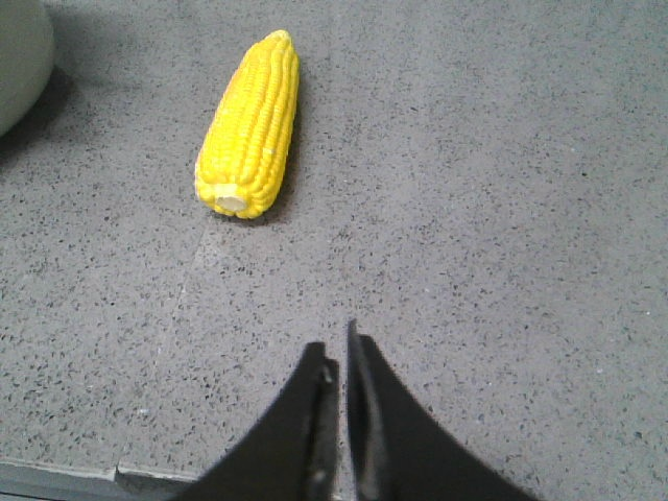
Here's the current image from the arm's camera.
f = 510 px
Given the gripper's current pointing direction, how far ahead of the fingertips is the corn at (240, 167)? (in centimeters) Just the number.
18.7
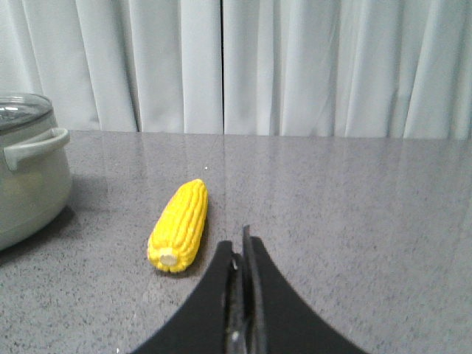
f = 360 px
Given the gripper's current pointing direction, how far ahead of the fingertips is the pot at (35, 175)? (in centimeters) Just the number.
27.2
